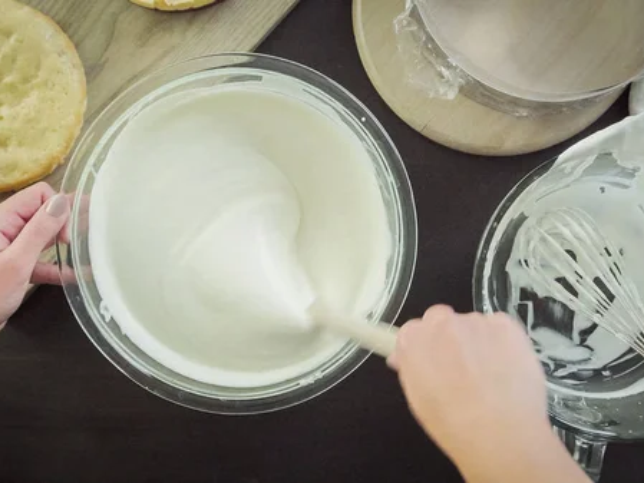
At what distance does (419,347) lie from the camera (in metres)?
0.56

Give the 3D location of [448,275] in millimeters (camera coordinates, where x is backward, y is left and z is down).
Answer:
(-818, -144, 39)

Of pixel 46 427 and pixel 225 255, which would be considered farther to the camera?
pixel 46 427

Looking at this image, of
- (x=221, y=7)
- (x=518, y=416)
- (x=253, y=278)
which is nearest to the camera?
(x=518, y=416)

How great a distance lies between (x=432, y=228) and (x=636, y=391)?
271 mm

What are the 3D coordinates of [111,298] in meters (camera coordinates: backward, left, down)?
(-0.69, 0.20, 0.05)

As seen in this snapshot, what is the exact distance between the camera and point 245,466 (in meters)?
0.84

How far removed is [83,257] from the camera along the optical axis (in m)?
0.70

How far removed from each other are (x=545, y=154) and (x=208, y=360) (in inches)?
16.9

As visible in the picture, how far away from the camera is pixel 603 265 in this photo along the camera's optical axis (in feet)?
2.33

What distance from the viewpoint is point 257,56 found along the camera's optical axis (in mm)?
710

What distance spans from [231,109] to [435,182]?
9.8 inches

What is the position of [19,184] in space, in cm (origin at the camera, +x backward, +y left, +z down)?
(-77, 32, -6)

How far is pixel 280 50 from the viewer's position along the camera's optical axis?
31.8 inches

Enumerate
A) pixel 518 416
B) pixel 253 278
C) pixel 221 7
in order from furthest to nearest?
pixel 221 7 > pixel 253 278 > pixel 518 416

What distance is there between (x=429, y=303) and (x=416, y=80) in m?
0.25

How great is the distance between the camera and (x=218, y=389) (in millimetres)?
689

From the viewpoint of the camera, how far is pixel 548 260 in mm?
743

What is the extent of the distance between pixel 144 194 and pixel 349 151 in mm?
199

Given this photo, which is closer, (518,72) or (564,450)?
(564,450)

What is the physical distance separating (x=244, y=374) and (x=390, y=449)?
0.78ft

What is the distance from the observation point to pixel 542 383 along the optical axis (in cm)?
58

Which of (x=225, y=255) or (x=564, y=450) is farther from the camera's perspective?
(x=225, y=255)
